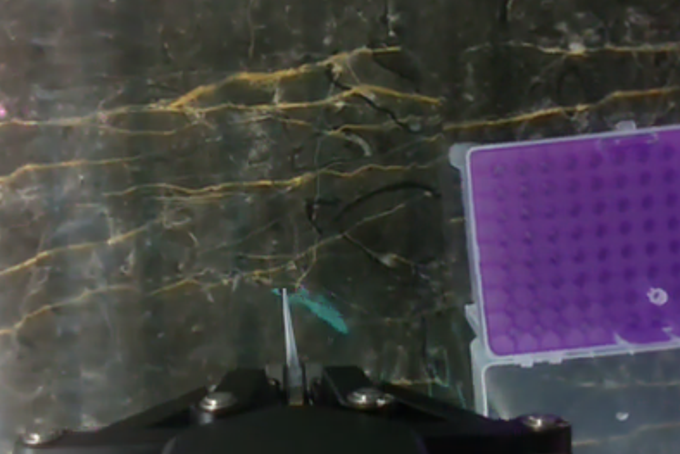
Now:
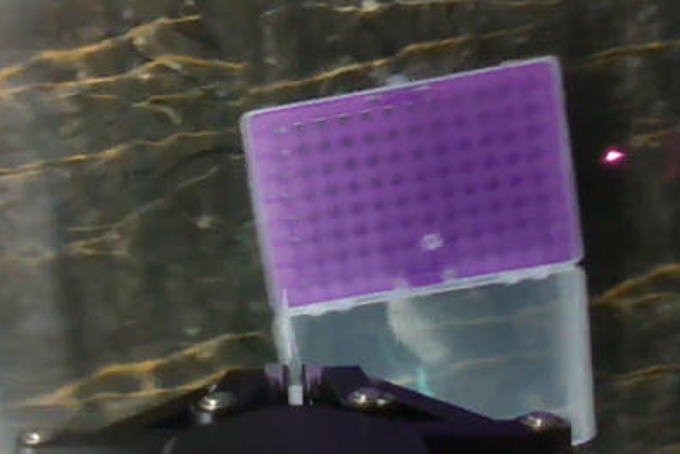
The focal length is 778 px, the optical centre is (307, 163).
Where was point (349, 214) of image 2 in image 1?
[568, 262]
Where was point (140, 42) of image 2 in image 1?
[337, 69]
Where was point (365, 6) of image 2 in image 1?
[571, 48]
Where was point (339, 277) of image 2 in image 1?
[553, 327]
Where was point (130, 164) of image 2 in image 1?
[315, 194]
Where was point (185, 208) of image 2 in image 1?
[368, 243]
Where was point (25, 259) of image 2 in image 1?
[200, 284]
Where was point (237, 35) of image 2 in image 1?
[437, 69]
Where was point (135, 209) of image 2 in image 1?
[317, 241]
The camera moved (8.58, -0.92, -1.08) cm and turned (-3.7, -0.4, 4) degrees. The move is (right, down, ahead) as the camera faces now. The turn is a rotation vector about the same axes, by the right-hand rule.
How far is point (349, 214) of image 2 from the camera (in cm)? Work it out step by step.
Same point in image 1: (568, 262)
Lens distortion: small
Corrected for the turn = (568, 262) rotated by (3.7, 0.4, -4) degrees = (577, 193)
Disparity in x = 577 - 349 = 228 px
Pixels from centre = 577 - 307 = 270 px
Depth = (focal length * move right - pixels from centre * move ahead) / disparity = (778 * 8.58 - 270 * (-1.08)) / 228 = (6675.24 - (-291.6)) / 228 = 6966.84 / 228 = 30.6 cm
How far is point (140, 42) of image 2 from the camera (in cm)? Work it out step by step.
Same point in image 1: (337, 69)
Lens distortion: small
Corrected for the turn = (337, 69) rotated by (3.7, 0.4, -4) degrees = (334, 15)
Disparity in x = 334 - 140 = 194 px
Pixels from centre = 334 - 307 = 27 px
Depth = (focal length * move right - pixels from centre * move ahead) / disparity = (778 * 8.58 - 27 * (-1.08)) / 194 = (6675.24 - (-29.16)) / 194 = 6704.4 / 194 = 34.6 cm
